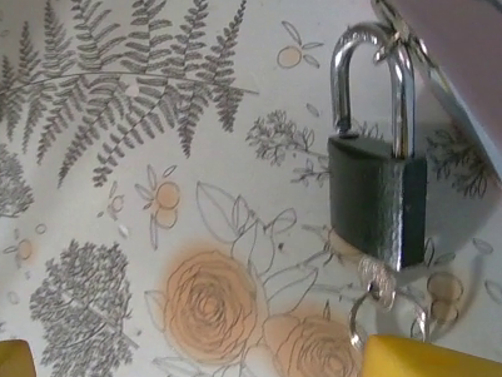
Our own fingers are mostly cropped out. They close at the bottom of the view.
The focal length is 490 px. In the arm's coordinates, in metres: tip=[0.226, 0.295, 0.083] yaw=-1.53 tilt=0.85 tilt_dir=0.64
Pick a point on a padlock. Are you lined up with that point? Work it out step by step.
Padlock: at (377, 206)
Where the gripper would land if lowered vertically: (318, 334)
Error right in the picture ≈ 0.026 m
Error up in the picture ≈ 0.033 m
Picture right, in the arm's axes = (cos(yaw), sin(yaw)) = (cos(-1.53), sin(-1.53)) = (0.041, -0.999)
Picture up, in the arm's axes = (-sin(yaw), cos(yaw)) = (0.999, 0.041)
Move = error right × picture right + error up × picture up = 0.026 × (0.041, -0.999) + 0.033 × (0.999, 0.041) = (0.034, -0.025) m
Goal = tip + move = (0.226, 0.295) + (0.034, -0.025) = (0.260, 0.270) m
Distance to move = √(0.034² + (-0.025)²) = 0.042 m
Lined up (within 0.02 m)? 0.042 ≥ 0.02, so no
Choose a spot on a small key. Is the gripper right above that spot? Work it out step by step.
Small key: at (377, 281)
Where the gripper would land if lowered vertically: (318, 334)
Error right in the picture ≈ 0.020 m
Error up in the picture ≈ 0.015 m
Picture right, in the arm's axes = (cos(yaw), sin(yaw)) = (cos(-1.53), sin(-1.53)) = (0.041, -0.999)
Picture up, in the arm's axes = (-sin(yaw), cos(yaw)) = (0.999, 0.041)
Move = error right × picture right + error up × picture up = 0.020 × (0.041, -0.999) + 0.015 × (0.999, 0.041) = (0.016, -0.019) m
Goal = tip + move = (0.226, 0.295) + (0.016, -0.019) = (0.242, 0.276) m
Distance to move = √(0.016² + (-0.019)²) = 0.025 m
Lined up (within 0.02 m)? 0.025 ≥ 0.02, so no
